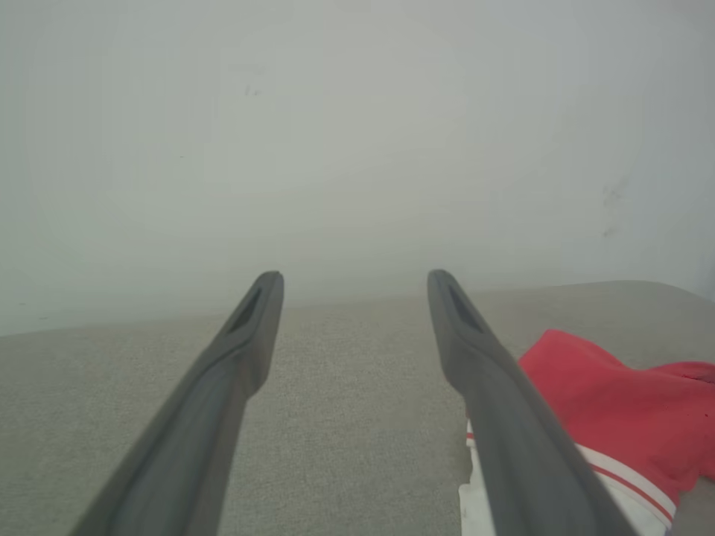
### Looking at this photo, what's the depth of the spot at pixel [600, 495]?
Depth: 0.050 m.

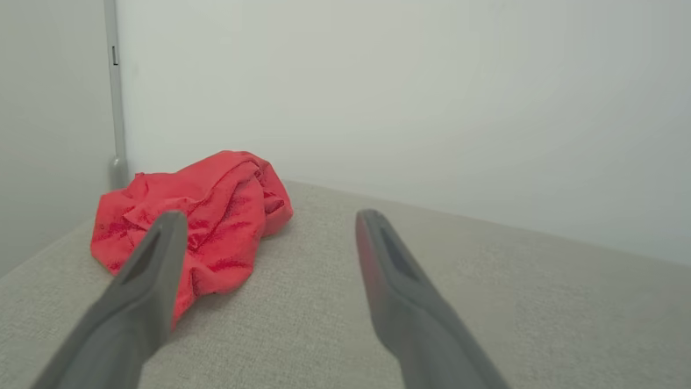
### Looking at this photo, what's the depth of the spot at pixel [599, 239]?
Depth: 0.738 m.

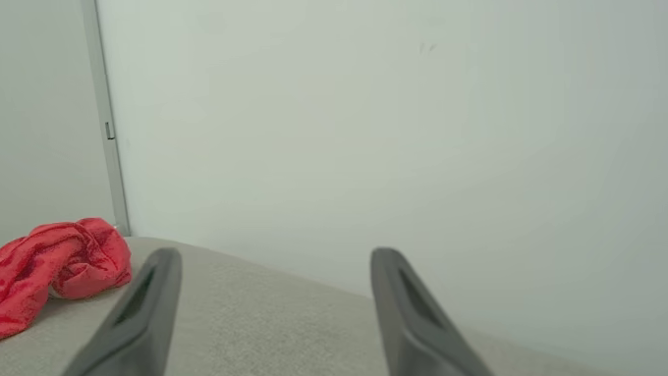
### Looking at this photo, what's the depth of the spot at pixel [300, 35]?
Depth: 0.690 m.

